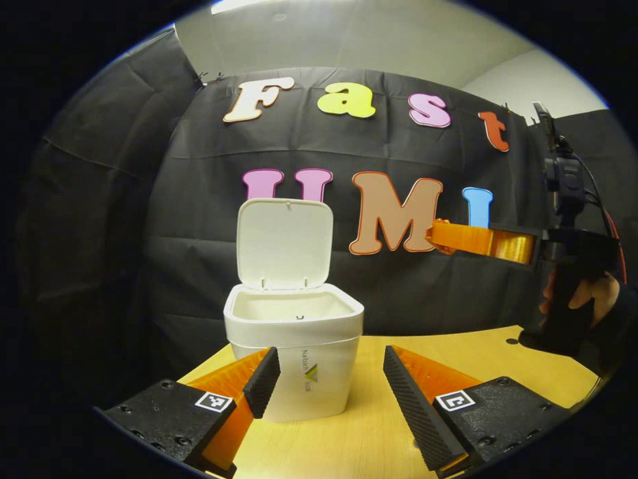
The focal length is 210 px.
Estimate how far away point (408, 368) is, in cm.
10.4
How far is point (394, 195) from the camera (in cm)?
66.1
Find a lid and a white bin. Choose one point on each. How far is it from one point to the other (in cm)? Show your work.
Lid: pixel (283, 225), depth ≈ 39.7 cm
White bin: pixel (289, 312), depth ≈ 41.8 cm
Difference in the image plane ≈ 19.8 cm
Depth difference = 41.8 − 39.7 = 2.1 cm
Straight-line distance = √(difference in the image plane² + depth difference²) = √(19.8² + 2.1²) = 19.9 cm
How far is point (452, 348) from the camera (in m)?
0.535
